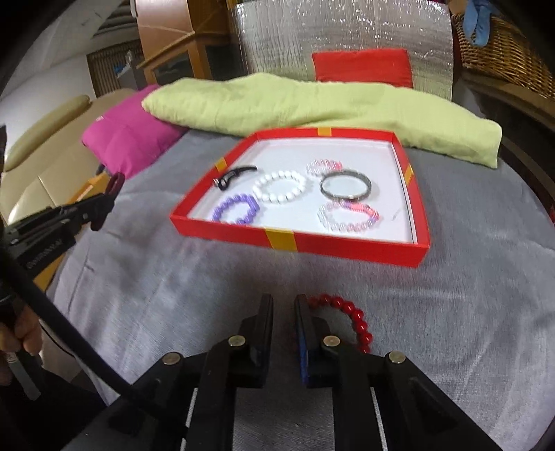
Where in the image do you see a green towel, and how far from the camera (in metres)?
(313, 100), 0.359 metres

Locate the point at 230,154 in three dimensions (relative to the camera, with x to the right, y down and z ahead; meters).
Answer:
(-0.084, -0.148, 0.323)

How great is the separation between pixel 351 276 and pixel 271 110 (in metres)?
0.372

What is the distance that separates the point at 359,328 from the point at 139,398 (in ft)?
0.450

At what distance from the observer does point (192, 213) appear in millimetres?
255

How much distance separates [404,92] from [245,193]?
42.7cm

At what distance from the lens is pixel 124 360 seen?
0.143 m

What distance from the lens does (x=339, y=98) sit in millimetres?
348

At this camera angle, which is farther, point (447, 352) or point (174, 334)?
point (174, 334)

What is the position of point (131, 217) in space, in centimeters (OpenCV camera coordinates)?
(-26.0, -4.7, 30.1)

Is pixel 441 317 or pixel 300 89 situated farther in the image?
pixel 300 89

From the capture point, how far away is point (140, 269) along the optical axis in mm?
214

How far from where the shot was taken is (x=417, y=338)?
122 millimetres

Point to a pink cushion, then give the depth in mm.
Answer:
(128, 134), 426 mm

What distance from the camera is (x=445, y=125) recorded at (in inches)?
10.56

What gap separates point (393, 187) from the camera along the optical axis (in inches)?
9.28

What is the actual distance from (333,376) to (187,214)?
24.5cm

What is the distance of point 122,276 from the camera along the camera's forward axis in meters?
0.211

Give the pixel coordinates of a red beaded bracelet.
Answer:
(353, 320)

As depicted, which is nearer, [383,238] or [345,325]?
[345,325]
